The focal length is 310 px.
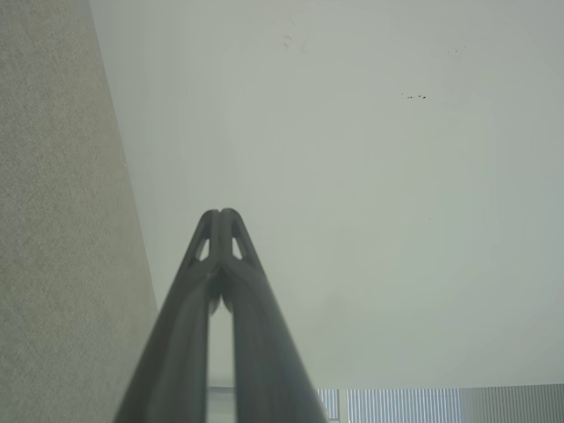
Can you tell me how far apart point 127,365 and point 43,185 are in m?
0.252

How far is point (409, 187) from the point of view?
0.601 metres

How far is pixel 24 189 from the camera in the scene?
0.164 metres

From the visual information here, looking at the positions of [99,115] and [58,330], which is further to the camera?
[99,115]

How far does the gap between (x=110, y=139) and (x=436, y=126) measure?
0.518m

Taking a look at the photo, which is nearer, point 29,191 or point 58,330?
point 29,191

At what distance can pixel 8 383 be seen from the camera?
0.527 feet

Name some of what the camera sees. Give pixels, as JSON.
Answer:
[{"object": "ribbed pale strip", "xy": [399, 410]}]

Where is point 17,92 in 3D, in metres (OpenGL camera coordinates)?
(-0.154, 0.070, -0.154)

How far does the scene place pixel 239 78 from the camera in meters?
0.479

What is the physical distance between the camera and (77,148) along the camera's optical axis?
0.728 feet

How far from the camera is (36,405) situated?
187 millimetres

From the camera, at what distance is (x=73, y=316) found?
22.5cm

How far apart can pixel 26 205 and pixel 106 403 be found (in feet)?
0.762

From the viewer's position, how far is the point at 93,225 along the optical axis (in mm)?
251

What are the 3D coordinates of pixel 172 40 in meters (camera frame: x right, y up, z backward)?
(-0.168, 0.266, -0.448)

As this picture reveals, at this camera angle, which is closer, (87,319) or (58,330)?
(58,330)

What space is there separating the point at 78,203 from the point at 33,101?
8.5 centimetres
